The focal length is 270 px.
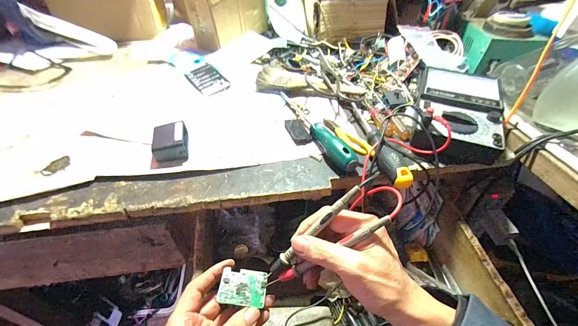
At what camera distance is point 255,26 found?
60.6 cm

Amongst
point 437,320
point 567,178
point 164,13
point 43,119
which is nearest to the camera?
point 437,320

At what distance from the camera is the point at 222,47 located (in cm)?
57.8

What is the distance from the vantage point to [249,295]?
289 millimetres

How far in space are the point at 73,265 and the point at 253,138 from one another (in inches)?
13.49

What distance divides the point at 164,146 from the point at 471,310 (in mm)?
382

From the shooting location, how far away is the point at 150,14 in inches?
23.75

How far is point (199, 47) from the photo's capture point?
0.608 m

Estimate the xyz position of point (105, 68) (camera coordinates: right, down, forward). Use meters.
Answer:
(-0.366, -0.189, 0.548)

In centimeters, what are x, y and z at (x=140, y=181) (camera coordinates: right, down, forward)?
(-18.8, 2.3, 34.7)

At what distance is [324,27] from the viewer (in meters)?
0.566

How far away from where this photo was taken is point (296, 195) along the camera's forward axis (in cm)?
34.4

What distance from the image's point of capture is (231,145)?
0.395 metres

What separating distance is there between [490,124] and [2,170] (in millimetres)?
646

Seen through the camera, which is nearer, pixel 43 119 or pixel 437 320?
pixel 437 320

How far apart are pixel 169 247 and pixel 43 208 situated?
6.53 inches

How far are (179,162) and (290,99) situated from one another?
0.215 m

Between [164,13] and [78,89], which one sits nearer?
[78,89]

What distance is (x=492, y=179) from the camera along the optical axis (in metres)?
0.438

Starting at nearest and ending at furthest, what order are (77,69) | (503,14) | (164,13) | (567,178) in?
(567,178), (503,14), (77,69), (164,13)

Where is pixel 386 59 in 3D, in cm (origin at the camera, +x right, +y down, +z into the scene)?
(19.1, -20.4, 53.9)

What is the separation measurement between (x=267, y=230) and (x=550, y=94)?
459mm

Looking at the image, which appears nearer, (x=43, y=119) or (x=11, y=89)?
(x=43, y=119)
